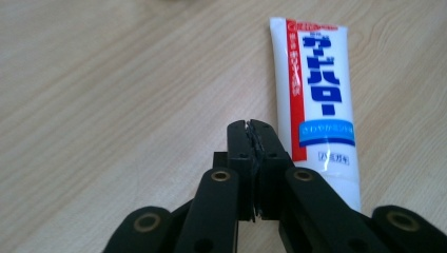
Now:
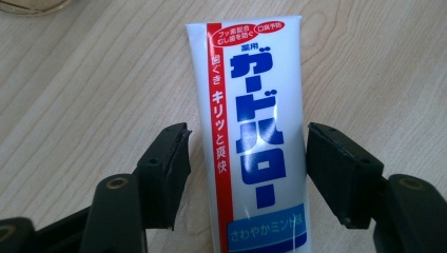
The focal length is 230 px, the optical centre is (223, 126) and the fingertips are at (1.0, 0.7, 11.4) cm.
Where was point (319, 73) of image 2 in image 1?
[357, 68]
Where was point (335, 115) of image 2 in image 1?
[369, 96]
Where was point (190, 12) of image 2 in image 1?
[270, 15]
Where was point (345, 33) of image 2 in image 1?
[376, 47]
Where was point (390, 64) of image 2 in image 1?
[409, 72]
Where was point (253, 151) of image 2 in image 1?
[319, 85]
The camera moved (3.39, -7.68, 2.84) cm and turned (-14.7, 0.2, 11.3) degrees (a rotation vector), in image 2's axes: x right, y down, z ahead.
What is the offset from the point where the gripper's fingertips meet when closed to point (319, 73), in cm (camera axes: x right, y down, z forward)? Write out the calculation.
Same point in image 1: (357, 68)
Lens distortion: small
Without the rotation = (357, 68) rotated by (14.7, -0.2, -11.3) degrees = (351, -30)
Shift in y = -30 - 73 = -103 px
Pixels from centre = -30 - 126 = -156 px
Depth = (focal length · move down - pixels from centre · move ahead) / shift = (230 · (-7.68) - (-156) · 2.84) / (-103) = (-1766.4 - (-443.04)) / (-103) = -1323.36 / (-103) = 12.8 cm
Right of the camera = (x - centre x) · depth / focal length = (319 - 223) · 12.8 / 230 = 5.3 cm
Down from the camera = (y - centre y) · depth / focal length = (73 - 126) · 12.8 / 230 = -2.9 cm
From the fingertips = (right, down, depth) - fingertips = (5.3, -2.9, 12.8) - (1.0, 0.7, 11.4) = (4.3, -3.6, 1.4) cm
Between the fingers? no
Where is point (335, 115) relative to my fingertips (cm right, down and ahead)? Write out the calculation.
Same point in image 1: (369, 96)
Lens distortion: small
Without the rotation = (369, 96) rotated by (14.7, -0.2, -11.3) degrees = (365, 1)
Shift in y = 1 - 115 = -114 px
Pixels from centre = 1 - 126 = -125 px
Depth = (focal length · move down - pixels from centre · move ahead) / shift = (230 · (-7.68) - (-125) · 2.84) / (-114) = (-1766.4 - (-355)) / (-114) = -1411.4 / (-114) = 12.4 cm
Right of the camera = (x - centre x) · depth / focal length = (335 - 223) · 12.4 / 230 = 6.0 cm
Down from the camera = (y - centre y) · depth / focal length = (115 - 126) · 12.4 / 230 = -0.6 cm
From the fingertips = (right, down, depth) - fingertips = (6.0, -0.6, 12.4) - (1.0, 0.7, 11.4) = (5.0, -1.3, 1.0) cm
Between the fingers? no
